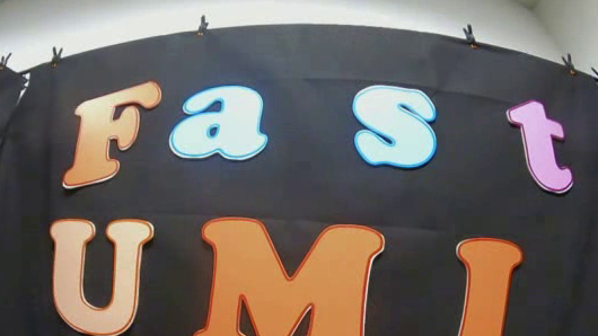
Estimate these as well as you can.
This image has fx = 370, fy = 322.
Operator: From the camera's point of view, is the point at (x=105, y=27) or the point at (x=33, y=249) farther away?
Robot: The point at (x=105, y=27).
Operator: i need the depth for the point at (x=297, y=165)
In centimeters, please.
Robot: 76.4cm.
Operator: the depth at the point at (x=282, y=328) (centimeters)?
Robot: 62.2cm.
Operator: Camera distance of the point at (x=289, y=312) (centimeters)?
Robot: 63.4cm.
